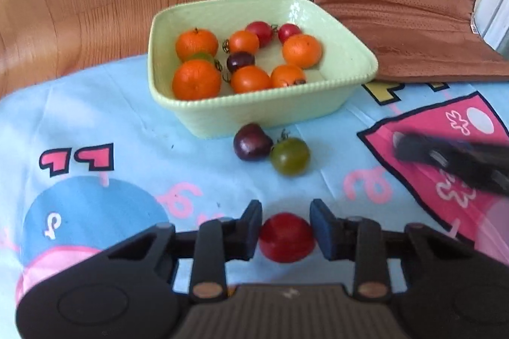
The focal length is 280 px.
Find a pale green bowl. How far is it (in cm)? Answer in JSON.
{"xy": [348, 63], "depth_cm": 23.5}
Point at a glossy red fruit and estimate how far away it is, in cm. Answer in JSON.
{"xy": [286, 240], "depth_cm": 13.3}
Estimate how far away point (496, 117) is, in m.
0.271
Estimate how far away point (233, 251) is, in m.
0.102
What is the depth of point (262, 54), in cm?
28.1
